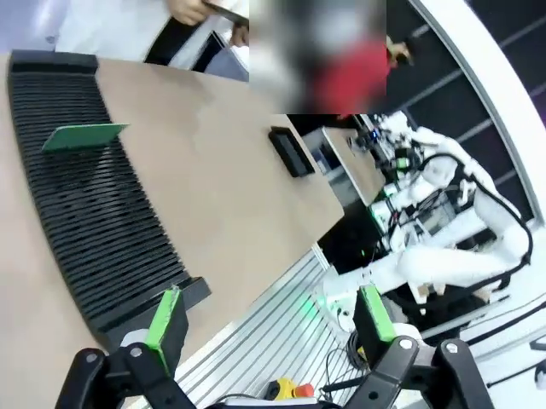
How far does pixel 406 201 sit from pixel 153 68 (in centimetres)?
182.9

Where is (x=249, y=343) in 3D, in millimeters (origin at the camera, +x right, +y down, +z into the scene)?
(-56, 329, 705)

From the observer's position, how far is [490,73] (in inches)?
135.97

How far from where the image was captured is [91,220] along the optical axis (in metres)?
0.360

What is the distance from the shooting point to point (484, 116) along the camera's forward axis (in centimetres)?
384.0

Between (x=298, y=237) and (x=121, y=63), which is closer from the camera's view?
(x=121, y=63)

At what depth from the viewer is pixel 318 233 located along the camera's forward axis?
0.923 metres

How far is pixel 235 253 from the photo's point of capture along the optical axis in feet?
1.947

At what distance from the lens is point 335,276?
114.2 centimetres

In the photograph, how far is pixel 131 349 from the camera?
9.7cm

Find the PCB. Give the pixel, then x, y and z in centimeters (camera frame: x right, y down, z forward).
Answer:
[84,136], at (-25.8, -10.0, 36.3)

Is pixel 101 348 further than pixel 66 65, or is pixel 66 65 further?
pixel 66 65

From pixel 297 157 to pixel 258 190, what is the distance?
31.8 cm

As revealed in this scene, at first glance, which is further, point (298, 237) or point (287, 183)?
point (287, 183)

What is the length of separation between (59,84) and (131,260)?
320 millimetres

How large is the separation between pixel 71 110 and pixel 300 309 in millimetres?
817

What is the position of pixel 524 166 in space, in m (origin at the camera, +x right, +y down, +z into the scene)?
(3.837, -0.650, 3.570)

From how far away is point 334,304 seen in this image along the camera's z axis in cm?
101.3
